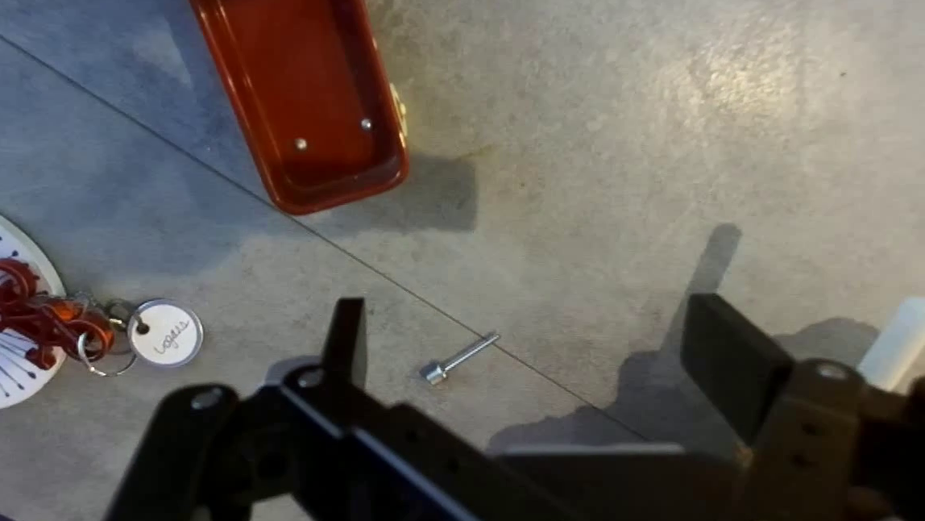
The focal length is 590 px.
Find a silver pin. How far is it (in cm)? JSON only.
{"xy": [462, 357], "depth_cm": 27.1}
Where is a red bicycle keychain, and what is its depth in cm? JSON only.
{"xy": [47, 317], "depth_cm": 24.6}
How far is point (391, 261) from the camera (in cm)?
25.5
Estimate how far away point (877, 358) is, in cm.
19.3
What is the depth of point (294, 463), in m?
0.116
